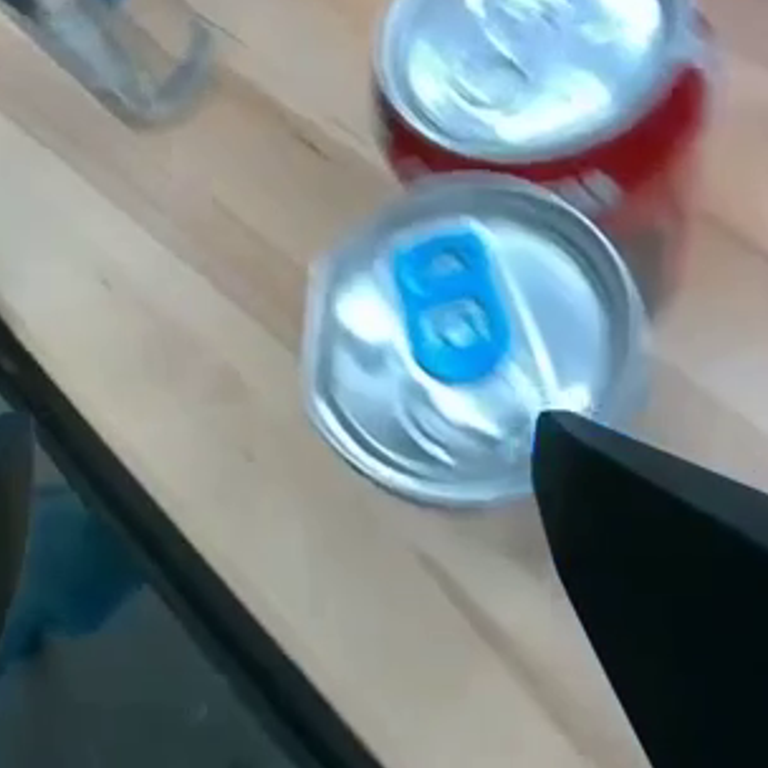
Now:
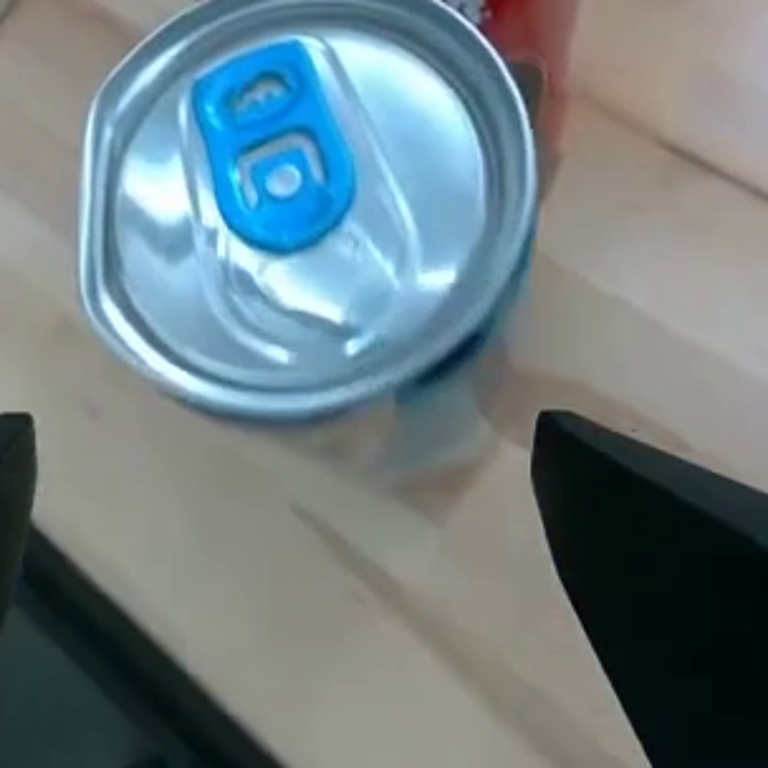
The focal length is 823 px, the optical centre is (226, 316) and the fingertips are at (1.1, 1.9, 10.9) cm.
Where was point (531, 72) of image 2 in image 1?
[655, 237]
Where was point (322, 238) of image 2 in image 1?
[482, 376]
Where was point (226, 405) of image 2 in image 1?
[407, 489]
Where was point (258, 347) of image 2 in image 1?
[430, 447]
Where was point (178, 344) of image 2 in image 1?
[370, 438]
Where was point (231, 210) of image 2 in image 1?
[417, 349]
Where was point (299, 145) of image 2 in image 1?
[470, 307]
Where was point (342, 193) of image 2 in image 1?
[499, 346]
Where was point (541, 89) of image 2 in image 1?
[664, 245]
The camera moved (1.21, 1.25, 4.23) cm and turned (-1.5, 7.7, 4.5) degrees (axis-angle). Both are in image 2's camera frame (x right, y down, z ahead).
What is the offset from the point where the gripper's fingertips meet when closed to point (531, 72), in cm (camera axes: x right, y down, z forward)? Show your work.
Match in image 1: (655, 237)
Lens distortion: small
Without the rotation = (655, 237) rotated by (1.5, -7.7, -4.5) degrees = (516, 193)
Parallax in y = 193 - 72 = 121 px
Pixels from centre = 193 - 316 = -123 px
Depth = (focal length * move down - pixels from centre * move ahead) / parallax = (823 * 1.25 - (-123) * 4.23) / 121 = (1028.75 - (-520.29)) / 121 = 1549.04 / 121 = 12.8 cm
Right of the camera = (x - centre x) * depth / focal length = (531 - 226) * 12.8 / 823 = 4.7 cm
Down from the camera = (y - centre y) * depth / focal length = (72 - 316) * 12.8 / 823 = -3.8 cm
Offset = (right, down, depth) - fingertips = (4.7, -3.8, 12.8) - (1.1, 1.9, 10.9) = (3.6, -5.7, 1.9) cm
Would the fingertips close on that exact spot? no
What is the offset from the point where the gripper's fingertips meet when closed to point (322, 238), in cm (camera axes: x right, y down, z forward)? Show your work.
Match in image 1: (482, 376)
Lens distortion: small
Without the rotation = (482, 376) rotated by (1.5, -7.7, -4.5) degrees = (368, 337)
Parallax in y = 337 - 238 = 99 px
Pixels from centre = 337 - 316 = 21 px
Depth = (focal length * move down - pixels from centre * move ahead) / parallax = (823 * 1.25 - 21 * 4.23) / 99 = (1028.75 - 88.83) / 99 = 939.92 / 99 = 9.5 cm
Right of the camera = (x - centre x) * depth / focal length = (322 - 226) * 9.5 / 823 = 1.1 cm
Down from the camera = (y - centre y) * depth / focal length = (238 - 316) * 9.5 / 823 = -0.9 cm
Offset = (right, down, depth) - fingertips = (1.1, -0.9, 9.5) - (1.1, 1.9, 10.9) = (0.0, -2.8, -1.4) cm
Would the fingertips close on that exact spot? no
